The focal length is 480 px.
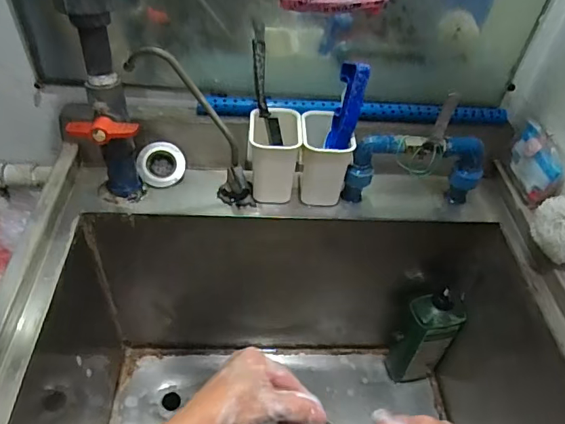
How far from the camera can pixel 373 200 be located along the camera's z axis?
73.8cm

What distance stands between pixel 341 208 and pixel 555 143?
317 mm

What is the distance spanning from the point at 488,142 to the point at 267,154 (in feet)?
1.27

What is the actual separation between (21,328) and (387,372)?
666mm

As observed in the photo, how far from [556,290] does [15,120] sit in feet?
2.74

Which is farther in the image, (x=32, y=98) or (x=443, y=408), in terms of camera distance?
(x=443, y=408)

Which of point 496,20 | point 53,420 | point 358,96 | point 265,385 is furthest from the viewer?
point 53,420

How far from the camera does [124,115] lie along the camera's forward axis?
0.64m

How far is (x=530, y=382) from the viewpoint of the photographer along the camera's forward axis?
653 mm

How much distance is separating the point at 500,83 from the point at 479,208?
195 mm

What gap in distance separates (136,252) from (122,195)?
39.4 cm

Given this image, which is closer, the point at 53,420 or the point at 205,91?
the point at 205,91

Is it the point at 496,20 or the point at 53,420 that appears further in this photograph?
the point at 53,420

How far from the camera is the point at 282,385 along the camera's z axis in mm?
449

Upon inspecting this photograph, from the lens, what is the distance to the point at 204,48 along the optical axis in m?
0.70

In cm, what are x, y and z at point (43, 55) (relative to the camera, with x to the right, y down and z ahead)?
(-34.9, -22.9, 70.8)

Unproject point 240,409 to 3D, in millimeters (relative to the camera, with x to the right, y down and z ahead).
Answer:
(-35, 166, 406)

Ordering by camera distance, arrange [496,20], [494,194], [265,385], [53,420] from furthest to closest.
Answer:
[53,420]
[494,194]
[496,20]
[265,385]

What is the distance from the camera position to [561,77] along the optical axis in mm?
684

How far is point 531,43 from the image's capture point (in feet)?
2.41

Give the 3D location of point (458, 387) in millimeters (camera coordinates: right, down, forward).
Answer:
(316, 314, 869)

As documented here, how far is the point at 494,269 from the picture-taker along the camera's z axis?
2.391 ft

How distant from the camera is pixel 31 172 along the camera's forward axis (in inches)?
32.03
